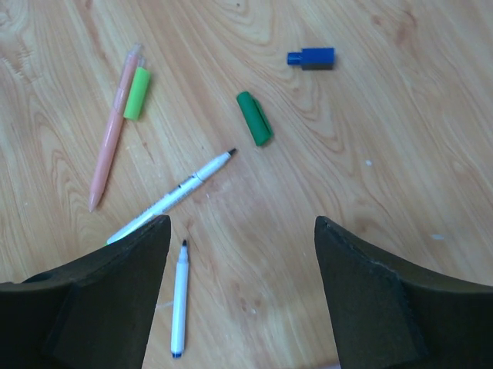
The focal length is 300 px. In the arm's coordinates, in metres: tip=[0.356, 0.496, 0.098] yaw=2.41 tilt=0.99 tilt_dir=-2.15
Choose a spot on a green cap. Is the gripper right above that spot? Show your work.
Green cap: at (257, 122)
Going straight down, the gripper lands at: (257, 219)
Error right in the image ≈ 0.002 m
Error up in the image ≈ 0.070 m
Image right, in the arm's axes = (cos(yaw), sin(yaw)) = (cos(2.41), sin(2.41)) = (-0.744, 0.668)
Image up, in the arm's axes = (-sin(yaw), cos(yaw)) = (-0.668, -0.744)
Move = error right × image right + error up × image up = 0.002 × (-0.744, 0.668) + 0.070 × (-0.668, -0.744) = (-0.048, -0.051) m
New position = tip + move = (0.356, 0.496) + (-0.048, -0.051) = (0.308, 0.445) m
Distance to move = √((-0.048)² + (-0.051)²) = 0.070 m
Lined up (within 0.02 m)? 0.070 ≥ 0.02, so no
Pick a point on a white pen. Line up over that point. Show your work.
White pen: at (197, 178)
Going straight down, the gripper lands at: (257, 219)
Error right in the image ≈ -0.045 m
Error up in the image ≈ 0.031 m
Image right, in the arm's axes = (cos(yaw), sin(yaw)) = (cos(2.41), sin(2.41)) = (-0.744, 0.668)
Image up, in the arm's axes = (-sin(yaw), cos(yaw)) = (-0.668, -0.744)
Move = error right × image right + error up × image up = -0.045 × (-0.744, 0.668) + 0.031 × (-0.668, -0.744) = (0.013, -0.053) m
New position = tip + move = (0.356, 0.496) + (0.013, -0.053) = (0.369, 0.443) m
Distance to move = √(0.013² + (-0.053)²) = 0.055 m
Already lined up (within 0.02 m)? 0.055 ≥ 0.02, so no
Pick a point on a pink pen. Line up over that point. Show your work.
Pink pen: at (134, 59)
Going straight down, the gripper lands at: (257, 219)
Error right in the image ≈ -0.103 m
Error up in the image ≈ 0.132 m
Image right, in the arm's axes = (cos(yaw), sin(yaw)) = (cos(2.41), sin(2.41)) = (-0.744, 0.668)
Image up, in the arm's axes = (-sin(yaw), cos(yaw)) = (-0.668, -0.744)
Move = error right × image right + error up × image up = -0.103 × (-0.744, 0.668) + 0.132 × (-0.668, -0.744) = (-0.012, -0.167) m
New position = tip + move = (0.356, 0.496) + (-0.012, -0.167) = (0.344, 0.329) m
Distance to move = √((-0.012)² + (-0.167)²) = 0.167 m
Already lined up (within 0.02 m)? 0.167 ≥ 0.02, so no
